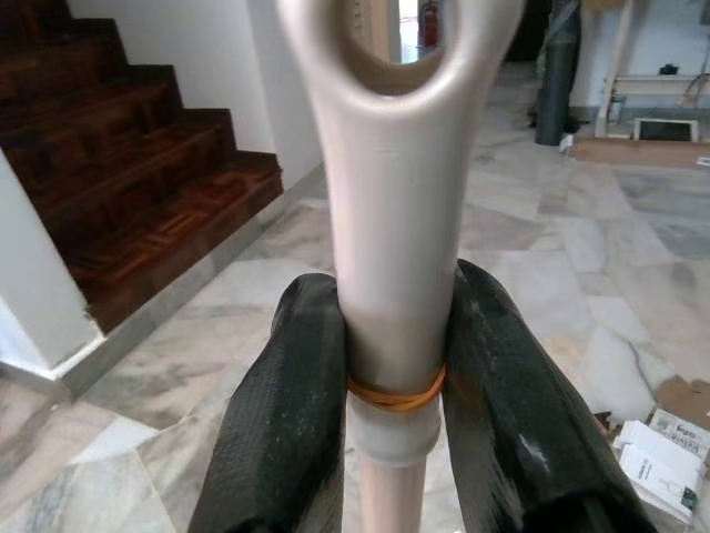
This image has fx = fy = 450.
Are the camera and the broom handle located at (x=391, y=223) separated by more than 2in?
1) Yes 2) No
Answer:
1)
Distance of the broom handle located at (x=391, y=223) relative to pixel (x=58, y=274)?
1) 67.3in 2) 139.9in 3) 97.0in 4) 46.6in
Answer:
4)
How far is pixel (x=670, y=490) from me, looking through this camera?
1) 11.7in 2) 30.5in 3) 18.9in 4) 7.3in
Answer:
2)
how far is pixel (x=456, y=308) from pixel (x=677, y=483) in real life
1) 26.0in 2) 37.5in 3) 18.1in 4) 53.9in
Answer:
2)
